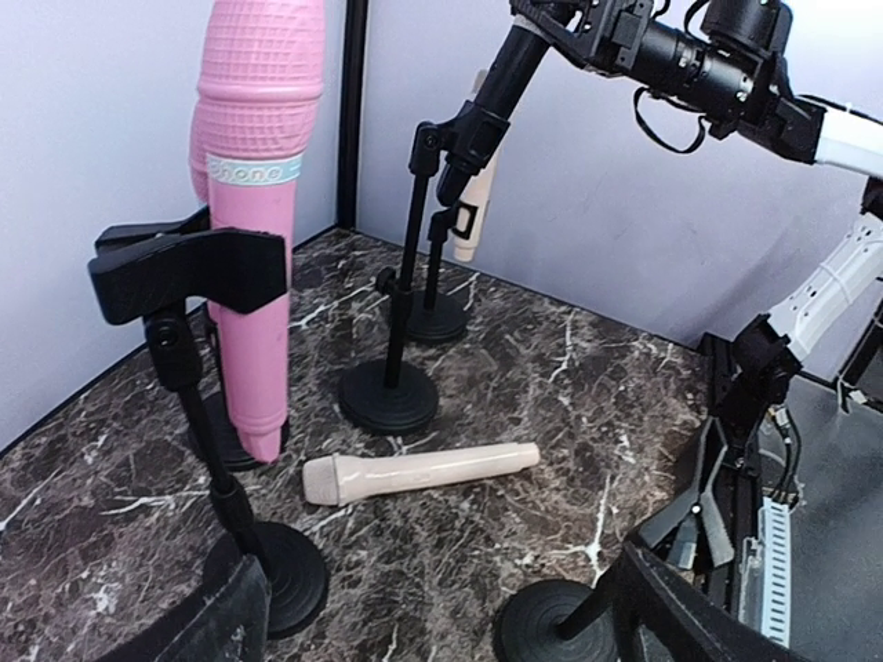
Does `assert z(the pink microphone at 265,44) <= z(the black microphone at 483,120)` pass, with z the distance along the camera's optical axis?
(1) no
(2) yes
(2)
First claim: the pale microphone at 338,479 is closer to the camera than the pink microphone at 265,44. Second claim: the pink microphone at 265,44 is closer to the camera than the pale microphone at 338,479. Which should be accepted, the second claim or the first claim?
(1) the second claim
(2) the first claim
(1)
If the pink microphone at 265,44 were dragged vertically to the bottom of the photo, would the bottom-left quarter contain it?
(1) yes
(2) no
(1)
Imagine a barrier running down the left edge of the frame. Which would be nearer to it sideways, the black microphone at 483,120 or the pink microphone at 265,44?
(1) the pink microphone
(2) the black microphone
(1)
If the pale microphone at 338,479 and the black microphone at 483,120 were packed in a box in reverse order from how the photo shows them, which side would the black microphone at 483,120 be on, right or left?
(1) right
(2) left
(2)
